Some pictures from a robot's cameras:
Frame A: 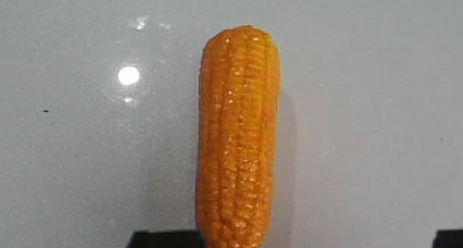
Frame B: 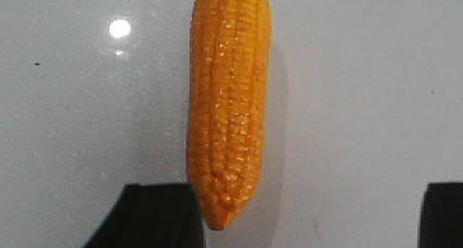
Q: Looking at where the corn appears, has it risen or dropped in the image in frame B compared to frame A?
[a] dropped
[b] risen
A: b
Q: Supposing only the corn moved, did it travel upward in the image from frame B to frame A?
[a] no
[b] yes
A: a
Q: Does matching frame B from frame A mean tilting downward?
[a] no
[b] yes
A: b
